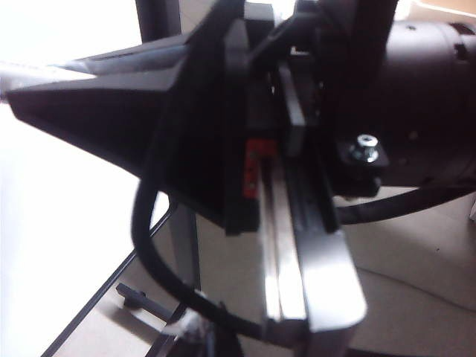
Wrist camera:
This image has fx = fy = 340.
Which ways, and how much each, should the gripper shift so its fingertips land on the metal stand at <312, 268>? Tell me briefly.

About 22 millimetres right, 36 millimetres up and 19 millimetres back.

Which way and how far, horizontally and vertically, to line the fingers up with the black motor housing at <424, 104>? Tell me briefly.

About 58 millimetres right and 52 millimetres up.

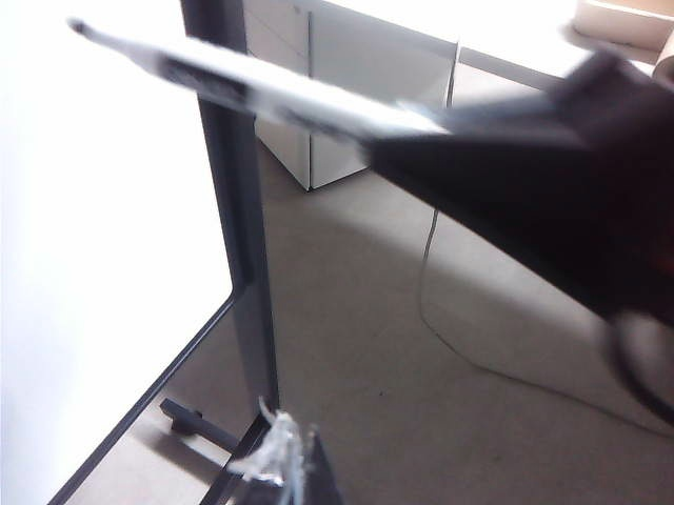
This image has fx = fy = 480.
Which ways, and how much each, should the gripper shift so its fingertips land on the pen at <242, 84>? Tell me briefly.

About 21 millimetres left, 55 millimetres up and 80 millimetres forward.

